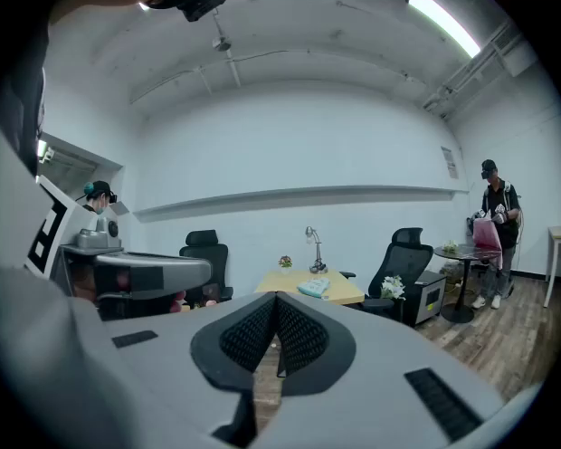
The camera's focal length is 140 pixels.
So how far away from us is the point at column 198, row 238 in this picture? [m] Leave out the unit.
1.310
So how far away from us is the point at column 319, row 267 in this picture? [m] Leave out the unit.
1.083
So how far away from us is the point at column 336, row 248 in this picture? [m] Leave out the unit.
1.403
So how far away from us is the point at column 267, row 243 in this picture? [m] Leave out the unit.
1.412
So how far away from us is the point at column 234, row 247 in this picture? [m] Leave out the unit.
1.411
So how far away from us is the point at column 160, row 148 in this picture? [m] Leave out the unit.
1.321
